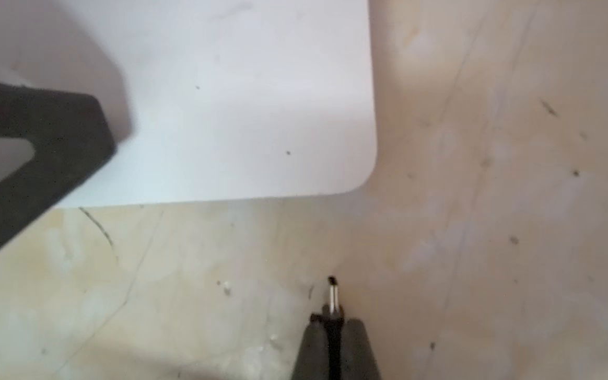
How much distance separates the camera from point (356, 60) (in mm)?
83

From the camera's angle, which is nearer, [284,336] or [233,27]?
[233,27]

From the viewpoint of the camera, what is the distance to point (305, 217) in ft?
0.344

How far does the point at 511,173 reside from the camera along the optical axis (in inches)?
3.56

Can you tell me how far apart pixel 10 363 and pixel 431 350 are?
0.140 meters

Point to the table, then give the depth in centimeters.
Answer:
(532,117), 8.8 centimeters

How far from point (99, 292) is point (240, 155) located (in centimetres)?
7.0

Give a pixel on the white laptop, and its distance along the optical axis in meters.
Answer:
(206,8), 0.090 meters

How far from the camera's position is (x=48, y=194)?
8.7 cm

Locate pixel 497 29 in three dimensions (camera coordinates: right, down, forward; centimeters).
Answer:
(5.2, -4.0, 8.7)

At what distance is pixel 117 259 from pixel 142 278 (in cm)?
1.0

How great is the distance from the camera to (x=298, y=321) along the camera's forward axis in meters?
0.108

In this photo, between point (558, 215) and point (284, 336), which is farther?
point (284, 336)

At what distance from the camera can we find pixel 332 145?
0.087 m

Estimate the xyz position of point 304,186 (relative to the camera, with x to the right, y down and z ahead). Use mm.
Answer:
(0, -1, 90)

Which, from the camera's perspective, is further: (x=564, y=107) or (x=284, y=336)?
(x=284, y=336)

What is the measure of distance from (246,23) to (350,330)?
80 millimetres

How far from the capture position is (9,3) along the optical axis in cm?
10.4

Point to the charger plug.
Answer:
(332, 295)

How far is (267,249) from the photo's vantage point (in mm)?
108
